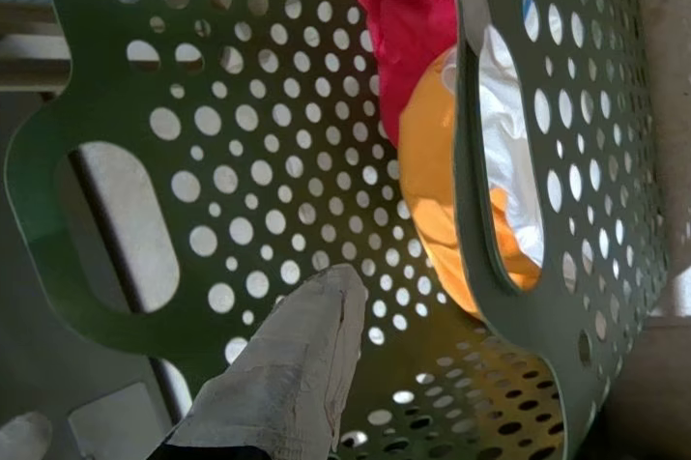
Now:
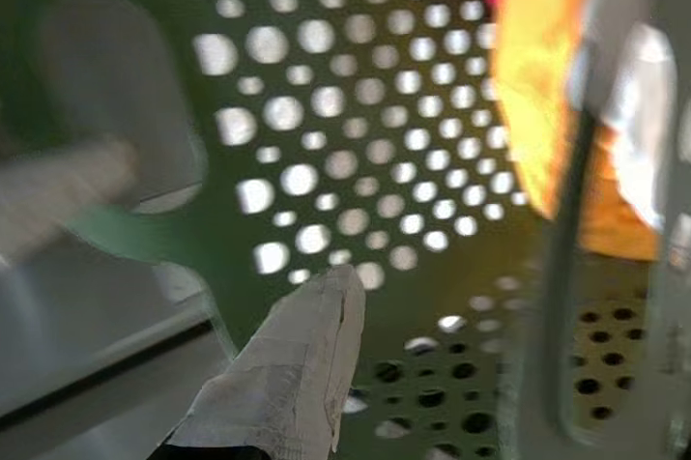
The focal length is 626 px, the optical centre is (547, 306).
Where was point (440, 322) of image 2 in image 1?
[393, 397]
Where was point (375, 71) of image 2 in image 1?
[309, 198]
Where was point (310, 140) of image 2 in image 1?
[265, 252]
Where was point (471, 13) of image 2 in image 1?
[378, 154]
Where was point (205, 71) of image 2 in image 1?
[178, 199]
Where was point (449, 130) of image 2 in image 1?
[374, 243]
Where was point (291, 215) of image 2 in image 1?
[252, 315]
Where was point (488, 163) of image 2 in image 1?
[410, 269]
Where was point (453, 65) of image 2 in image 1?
[369, 193]
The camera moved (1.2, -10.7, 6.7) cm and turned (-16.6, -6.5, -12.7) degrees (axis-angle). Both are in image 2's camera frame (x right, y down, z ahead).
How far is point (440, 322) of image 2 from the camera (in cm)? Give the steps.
In image 1: (393, 397)
Lens distortion: small
Corrected for the turn = (393, 397) rotated by (16.6, 6.5, 12.7) degrees = (470, 188)
Shift in y = 188 − 322 = -134 px
Pixels from centre = 188 − 306 = -118 px
Depth = (focal length × move down − pixels from centre × move ahead) ÷ shift = (626 × (-10.7) − (-118) × 6.7) ÷ (-134) = (-6698.2 − (-790.6)) ÷ (-134) = -5907.6 ÷ (-134) = 44.1 cm
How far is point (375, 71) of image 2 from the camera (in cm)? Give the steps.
In image 1: (309, 198)
Lens distortion: small
Corrected for the turn = (309, 198) rotated by (16.6, 6.5, 12.7) degrees = (418, -43)
Shift in y = -43 − 71 = -114 px
Pixels from centre = -43 − 306 = -349 px
Depth = (focal length × move down − pixels from centre × move ahead) ÷ shift = (626 × (-10.7) − (-349) × 6.7) ÷ (-114) = (-6698.2 − (-2338.3)) ÷ (-114) = -4359.9 ÷ (-114) = 38.2 cm
